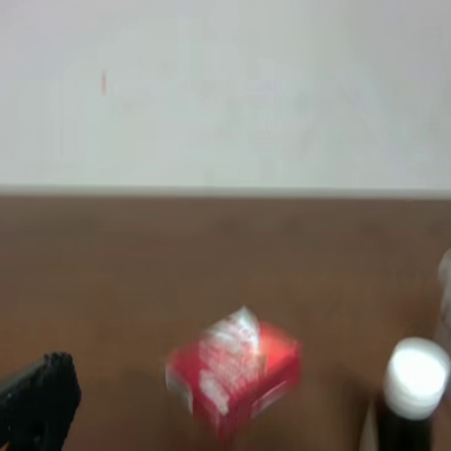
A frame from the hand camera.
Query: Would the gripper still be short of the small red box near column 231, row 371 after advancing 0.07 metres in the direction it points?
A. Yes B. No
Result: A
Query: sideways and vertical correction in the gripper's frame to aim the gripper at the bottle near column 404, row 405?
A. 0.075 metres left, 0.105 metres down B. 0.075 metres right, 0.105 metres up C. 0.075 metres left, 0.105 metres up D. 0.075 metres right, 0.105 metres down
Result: D
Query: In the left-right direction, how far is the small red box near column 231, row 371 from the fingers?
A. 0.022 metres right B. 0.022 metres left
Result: B
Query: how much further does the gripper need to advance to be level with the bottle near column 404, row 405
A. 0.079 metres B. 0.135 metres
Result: A
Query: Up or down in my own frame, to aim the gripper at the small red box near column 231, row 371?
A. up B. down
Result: B
